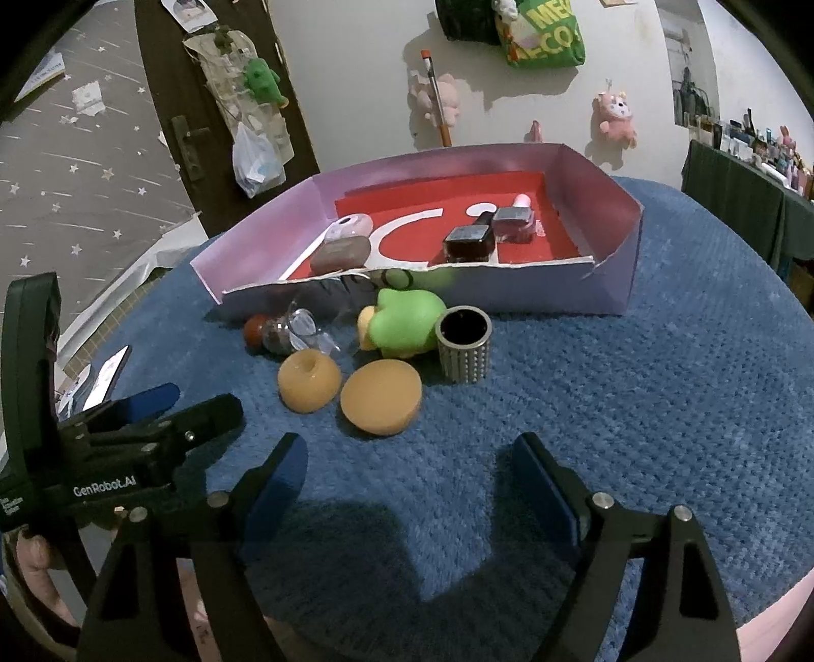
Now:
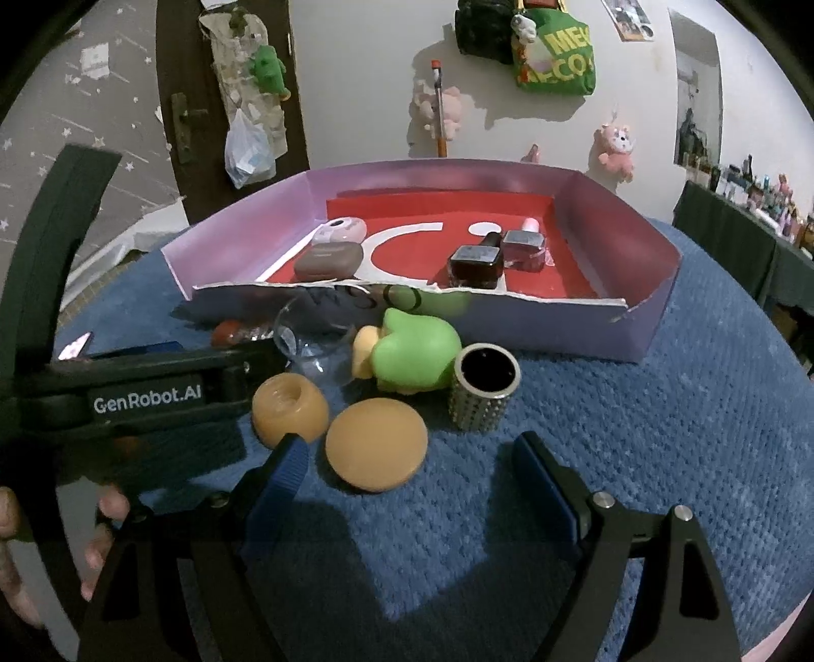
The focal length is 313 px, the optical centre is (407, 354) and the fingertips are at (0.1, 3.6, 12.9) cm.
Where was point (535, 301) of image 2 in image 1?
[507, 267]
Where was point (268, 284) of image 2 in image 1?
[287, 282]
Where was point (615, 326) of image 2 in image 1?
[589, 282]
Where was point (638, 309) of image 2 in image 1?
[607, 263]
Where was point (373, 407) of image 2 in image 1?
[377, 367]
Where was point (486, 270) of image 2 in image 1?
[477, 247]
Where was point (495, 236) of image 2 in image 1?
[488, 214]
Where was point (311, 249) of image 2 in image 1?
[324, 247]
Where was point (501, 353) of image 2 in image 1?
[476, 312]
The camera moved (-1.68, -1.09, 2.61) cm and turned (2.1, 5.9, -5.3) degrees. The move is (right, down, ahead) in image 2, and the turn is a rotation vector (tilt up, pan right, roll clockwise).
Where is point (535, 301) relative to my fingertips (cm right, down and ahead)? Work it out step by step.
In image 1: (507, 267)
Lens distortion: small
Corrected for the turn = (507, 267) rotated by (-2.1, -5.9, 5.3) degrees = (479, 289)
Parallax in x = 479 - 535 = -56 px
Pixels from centre = 479 - 407 = 72 px
Depth = (focal length · move right - pixels from centre · move ahead) / parallax = (313 · (-1.68) - 72 · 2.61) / (-56) = (-525.84 - 187.92) / (-56) = -713.76 / (-56) = 12.7 cm
Right of the camera ≈ 5.6 cm
Down from the camera ≈ -2.3 cm
Offset = (right, down, depth) - fingertips = (5.6, -2.3, 12.7) - (0.1, 3.6, 12.9) = (5.5, -5.9, -0.2) cm
Would the fingertips close on that exact spot? no
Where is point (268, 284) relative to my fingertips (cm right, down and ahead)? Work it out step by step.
In image 1: (287, 282)
Lens distortion: too large to triangulate
Estimated depth ≈ 15.1 cm
Right of the camera ≈ -7.4 cm
Down from the camera ≈ -3.7 cm
Offset = (right, down, depth) - fingertips = (-7.4, -3.7, 15.1) - (0.1, 3.6, 12.9) = (-7.5, -7.3, 2.2) cm
Would the fingertips close on that exact spot? no
